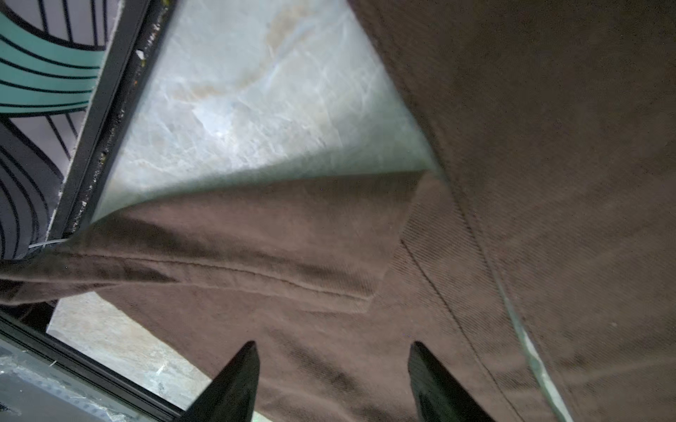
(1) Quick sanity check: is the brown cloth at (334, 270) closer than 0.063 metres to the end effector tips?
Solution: yes
